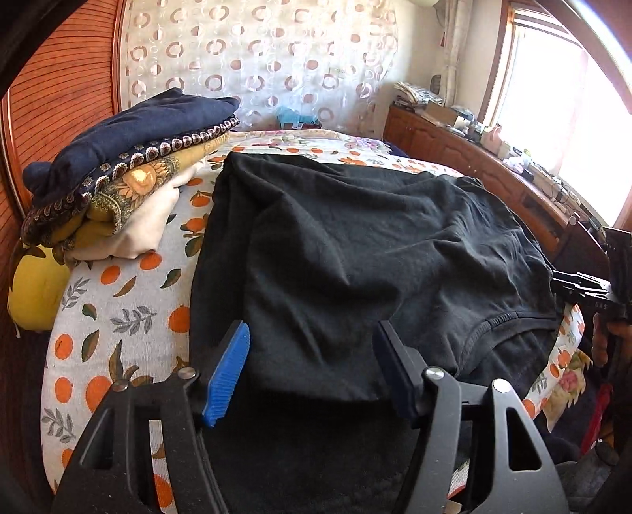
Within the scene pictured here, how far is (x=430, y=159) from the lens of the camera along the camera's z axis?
156.4 cm

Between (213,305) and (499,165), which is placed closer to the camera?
(213,305)

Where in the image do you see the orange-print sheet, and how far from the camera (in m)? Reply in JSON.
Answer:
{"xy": [119, 316], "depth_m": 0.130}

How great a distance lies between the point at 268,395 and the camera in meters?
0.11

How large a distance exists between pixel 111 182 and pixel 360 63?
2.17 metres

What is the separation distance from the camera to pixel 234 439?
9.5 cm

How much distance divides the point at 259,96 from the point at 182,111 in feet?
6.08

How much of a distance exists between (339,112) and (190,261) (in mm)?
2108

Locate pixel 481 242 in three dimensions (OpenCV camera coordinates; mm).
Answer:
(204, -28, 237)

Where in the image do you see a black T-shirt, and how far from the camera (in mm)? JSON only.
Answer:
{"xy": [356, 245], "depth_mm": 203}

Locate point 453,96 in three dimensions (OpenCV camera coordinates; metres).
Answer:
(1.251, -1.483, 1.465)

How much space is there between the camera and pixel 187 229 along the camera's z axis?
0.655 ft

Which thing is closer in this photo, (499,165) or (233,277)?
(233,277)

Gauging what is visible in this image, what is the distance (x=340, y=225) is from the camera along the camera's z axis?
0.22 m

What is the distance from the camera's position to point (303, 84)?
157.6cm

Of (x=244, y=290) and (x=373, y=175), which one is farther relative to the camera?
(x=373, y=175)

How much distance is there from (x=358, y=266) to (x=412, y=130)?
80.08 inches

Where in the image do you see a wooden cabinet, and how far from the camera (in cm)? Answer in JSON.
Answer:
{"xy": [474, 158], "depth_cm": 119.8}

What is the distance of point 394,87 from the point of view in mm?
1662

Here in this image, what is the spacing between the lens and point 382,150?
127.7cm
